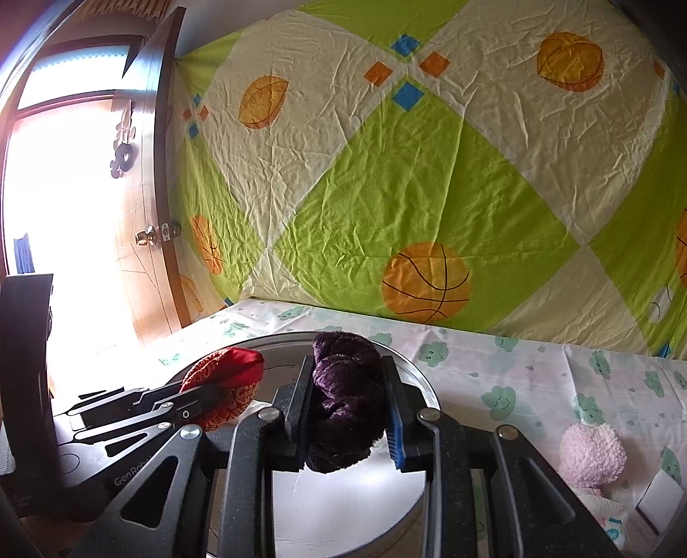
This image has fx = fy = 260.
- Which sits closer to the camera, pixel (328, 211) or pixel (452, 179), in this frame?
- pixel (452, 179)
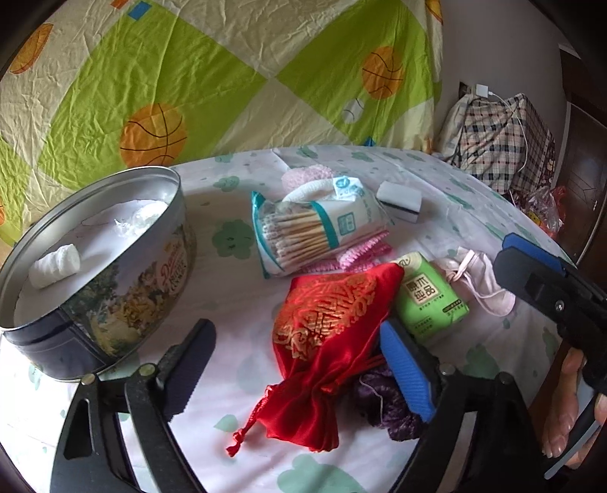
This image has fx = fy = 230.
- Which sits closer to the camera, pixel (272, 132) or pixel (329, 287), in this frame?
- pixel (329, 287)
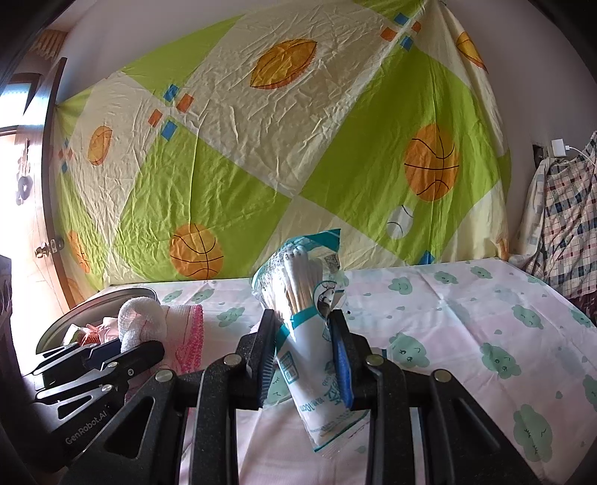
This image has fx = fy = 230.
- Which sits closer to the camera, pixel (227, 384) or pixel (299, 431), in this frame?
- pixel (227, 384)
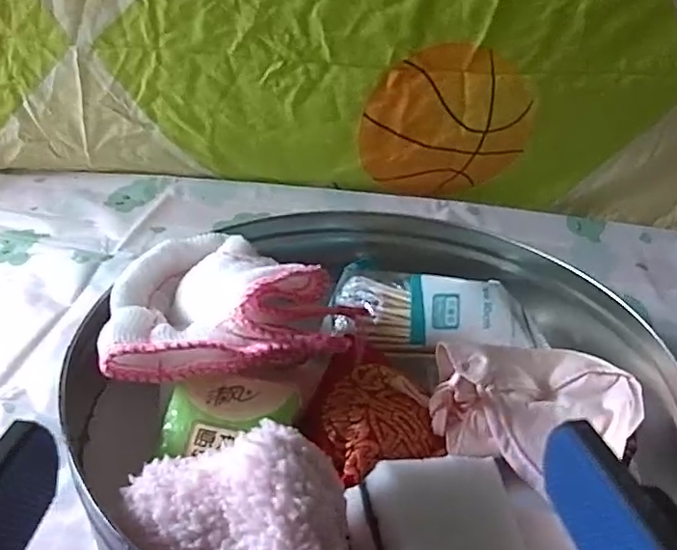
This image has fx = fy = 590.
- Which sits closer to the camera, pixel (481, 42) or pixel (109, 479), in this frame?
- pixel (109, 479)
